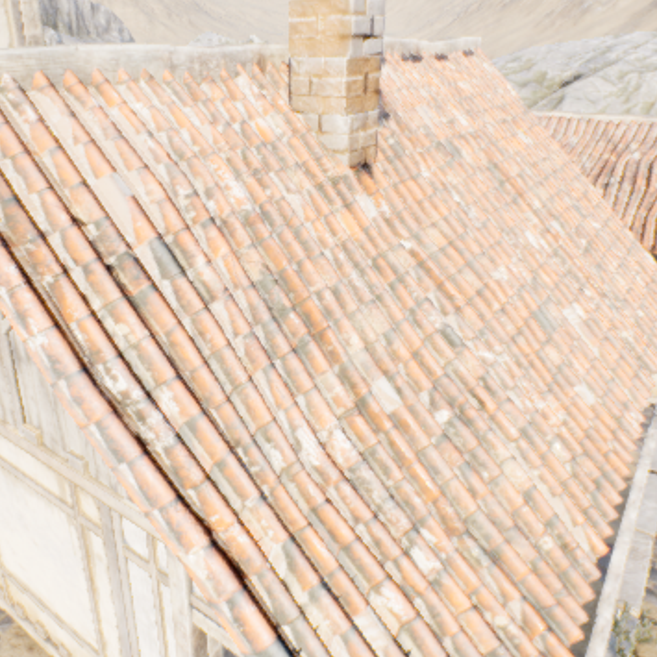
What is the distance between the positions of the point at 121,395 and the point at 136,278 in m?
0.60

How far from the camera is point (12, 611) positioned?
663 centimetres

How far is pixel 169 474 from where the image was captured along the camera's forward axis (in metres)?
2.46

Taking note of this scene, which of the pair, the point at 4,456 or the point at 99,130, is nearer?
the point at 99,130

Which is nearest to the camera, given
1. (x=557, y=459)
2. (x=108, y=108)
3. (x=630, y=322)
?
(x=108, y=108)

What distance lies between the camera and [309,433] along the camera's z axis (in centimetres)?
299

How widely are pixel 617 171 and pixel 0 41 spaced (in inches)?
414

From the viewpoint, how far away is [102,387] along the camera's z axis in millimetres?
2437

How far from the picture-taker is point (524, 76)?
23.0 metres

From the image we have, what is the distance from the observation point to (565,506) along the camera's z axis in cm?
419

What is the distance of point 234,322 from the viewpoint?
3039mm

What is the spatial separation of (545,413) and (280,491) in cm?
258

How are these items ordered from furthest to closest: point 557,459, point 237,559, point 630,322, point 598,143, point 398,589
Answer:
point 598,143 > point 630,322 > point 557,459 > point 398,589 > point 237,559

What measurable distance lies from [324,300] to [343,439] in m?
0.88

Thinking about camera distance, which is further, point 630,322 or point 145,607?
point 630,322

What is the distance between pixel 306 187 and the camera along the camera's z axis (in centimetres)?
406

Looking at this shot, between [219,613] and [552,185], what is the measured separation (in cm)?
639

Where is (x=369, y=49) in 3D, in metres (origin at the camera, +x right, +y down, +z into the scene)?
(0.28, -2.08, 4.31)

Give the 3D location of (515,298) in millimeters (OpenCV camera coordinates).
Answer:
(1531, -271, 5183)

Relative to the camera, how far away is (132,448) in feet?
7.69

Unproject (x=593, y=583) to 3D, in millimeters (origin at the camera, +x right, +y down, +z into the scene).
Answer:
(3109, 3030, 7773)

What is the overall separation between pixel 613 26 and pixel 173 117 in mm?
74441
